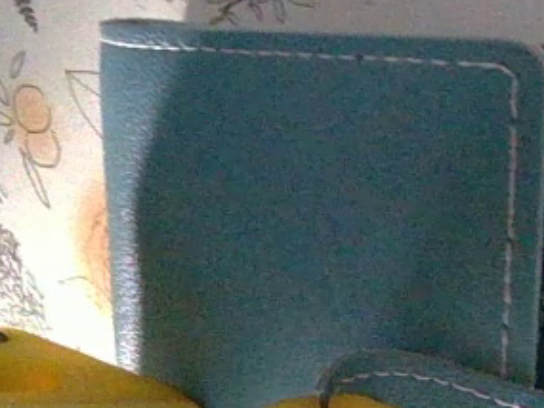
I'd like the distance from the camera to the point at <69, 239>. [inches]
6.2 in
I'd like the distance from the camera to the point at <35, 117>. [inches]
6.0 in
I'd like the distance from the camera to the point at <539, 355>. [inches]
4.0 in
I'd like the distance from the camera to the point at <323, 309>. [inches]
4.3 in
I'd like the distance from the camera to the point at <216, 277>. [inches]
4.7 in
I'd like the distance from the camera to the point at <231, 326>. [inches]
4.7 in
